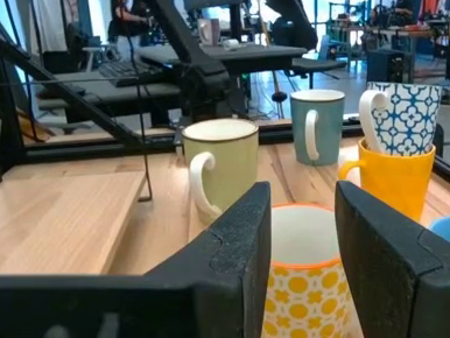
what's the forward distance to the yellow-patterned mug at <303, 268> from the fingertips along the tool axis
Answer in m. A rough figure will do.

0.09 m

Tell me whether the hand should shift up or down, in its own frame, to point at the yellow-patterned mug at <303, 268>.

down

